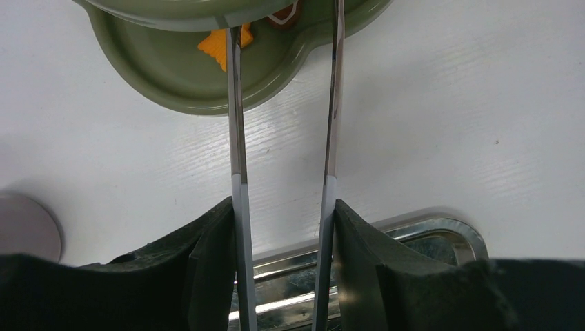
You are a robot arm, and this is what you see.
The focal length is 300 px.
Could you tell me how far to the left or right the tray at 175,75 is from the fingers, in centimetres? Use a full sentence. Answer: To be in line with the tray at 175,75, the fingertips should slide 8.7 cm left.
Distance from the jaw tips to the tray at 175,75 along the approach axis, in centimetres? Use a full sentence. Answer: The forward distance from the fingertips along the gripper's axis to the tray at 175,75 is 11.2 cm.
